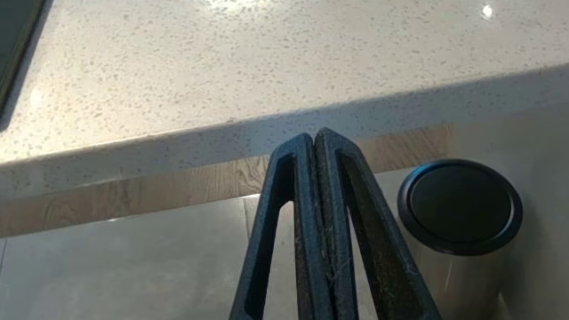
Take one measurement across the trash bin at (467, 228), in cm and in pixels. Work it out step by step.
True size ~ 26.8 cm
Edges: (437, 161), (497, 296)
Size in the image = sqrt((497 - 437)**2 + (296 - 161)**2) = 148 px
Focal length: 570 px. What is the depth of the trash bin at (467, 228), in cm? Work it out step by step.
Distance from the camera = focal length * true size / size in the image = 570 * 26.8 / 148 = 103.2 cm
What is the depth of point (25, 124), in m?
0.407
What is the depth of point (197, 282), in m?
1.261
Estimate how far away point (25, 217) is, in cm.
143.1
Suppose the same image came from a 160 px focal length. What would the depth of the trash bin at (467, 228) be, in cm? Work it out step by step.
Distance from the camera = focal length * true size / size in the image = 160 * 26.8 / 148 = 29.0 cm
